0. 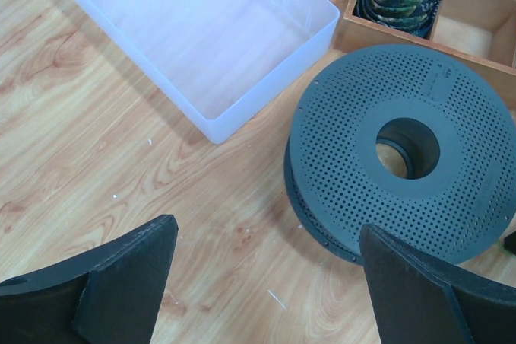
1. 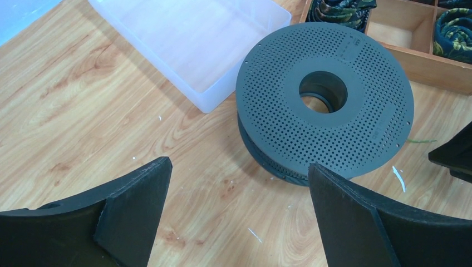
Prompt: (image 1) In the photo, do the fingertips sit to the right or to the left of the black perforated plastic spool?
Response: left

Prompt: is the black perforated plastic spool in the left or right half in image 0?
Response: right

